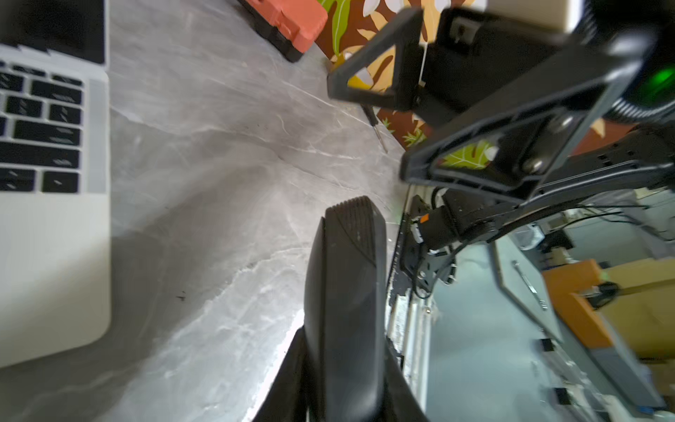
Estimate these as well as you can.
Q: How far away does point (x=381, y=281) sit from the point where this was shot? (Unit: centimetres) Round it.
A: Approx. 7 centimeters.
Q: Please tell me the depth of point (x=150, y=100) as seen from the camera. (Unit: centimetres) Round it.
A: Approx. 23 centimeters.
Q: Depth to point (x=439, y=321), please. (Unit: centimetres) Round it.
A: Approx. 38 centimeters.
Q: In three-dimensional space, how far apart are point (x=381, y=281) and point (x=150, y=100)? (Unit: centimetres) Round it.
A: Approx. 28 centimeters.
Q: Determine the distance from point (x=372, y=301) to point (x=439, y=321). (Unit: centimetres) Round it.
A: Approx. 37 centimeters.
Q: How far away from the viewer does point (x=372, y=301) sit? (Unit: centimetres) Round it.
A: Approx. 7 centimeters.
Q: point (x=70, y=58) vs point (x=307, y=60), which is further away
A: Point (x=307, y=60).
